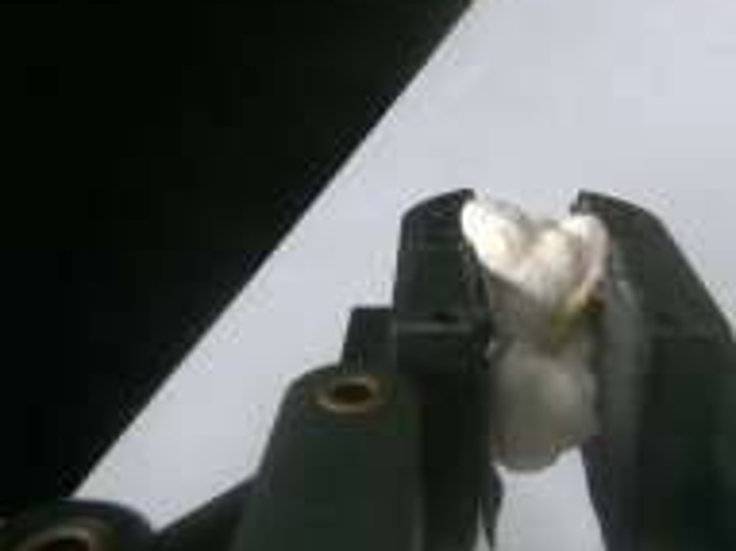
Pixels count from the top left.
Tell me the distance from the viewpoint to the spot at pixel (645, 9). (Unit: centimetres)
~37.5 cm
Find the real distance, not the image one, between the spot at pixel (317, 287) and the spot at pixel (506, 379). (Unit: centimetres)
~35.0 cm
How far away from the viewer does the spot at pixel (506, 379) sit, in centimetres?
~8.9 cm
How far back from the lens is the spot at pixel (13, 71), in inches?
~34.6 in
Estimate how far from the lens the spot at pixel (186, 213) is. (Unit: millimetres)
~982 mm
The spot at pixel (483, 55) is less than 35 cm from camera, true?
No
